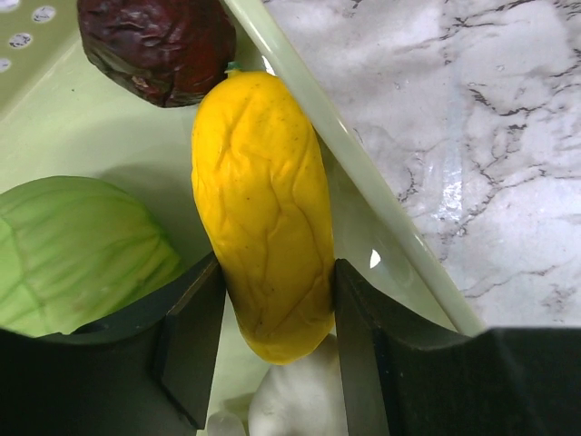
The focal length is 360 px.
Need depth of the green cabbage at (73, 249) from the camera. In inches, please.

4.3 in

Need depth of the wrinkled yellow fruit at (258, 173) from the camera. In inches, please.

4.4 in

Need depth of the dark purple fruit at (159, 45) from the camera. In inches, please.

4.3 in

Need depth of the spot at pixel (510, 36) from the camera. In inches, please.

5.5 in

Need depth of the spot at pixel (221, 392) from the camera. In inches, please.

8.3 in

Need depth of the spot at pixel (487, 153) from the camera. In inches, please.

6.1 in

